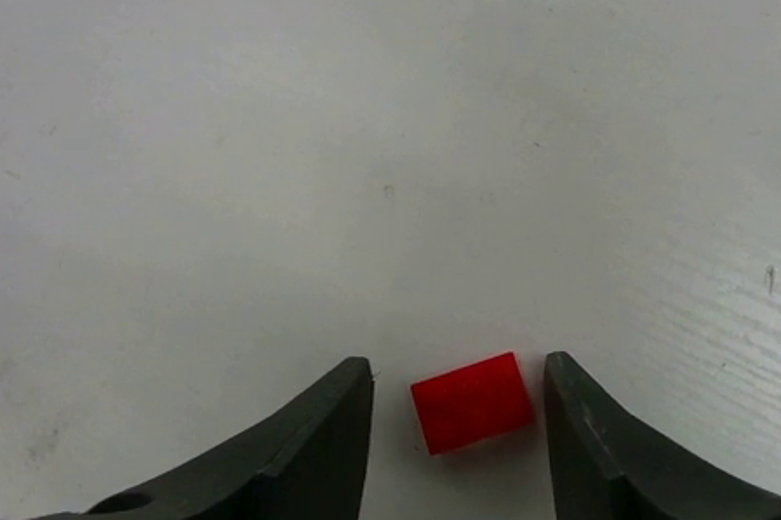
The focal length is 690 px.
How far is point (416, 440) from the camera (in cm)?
15.3
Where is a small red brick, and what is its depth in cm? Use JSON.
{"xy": [475, 402], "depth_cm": 14.5}
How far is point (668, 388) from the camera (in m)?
0.15
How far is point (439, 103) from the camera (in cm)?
16.8
